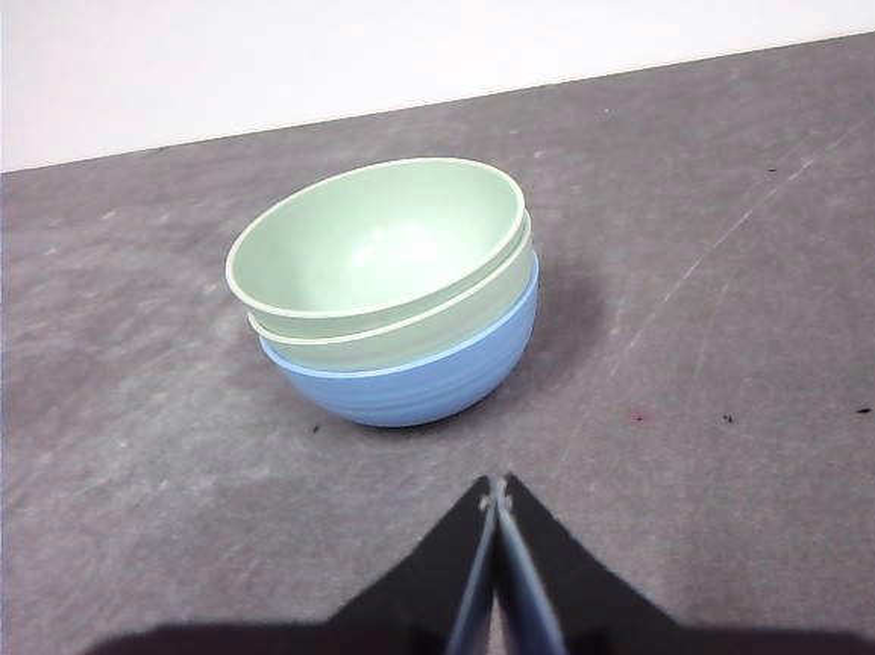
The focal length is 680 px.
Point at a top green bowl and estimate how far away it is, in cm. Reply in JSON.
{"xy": [375, 243], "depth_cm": 37.9}
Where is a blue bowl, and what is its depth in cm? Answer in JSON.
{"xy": [422, 390], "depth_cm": 28.6}
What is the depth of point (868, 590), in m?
0.221
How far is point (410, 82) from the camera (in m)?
0.720
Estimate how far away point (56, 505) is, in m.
0.332
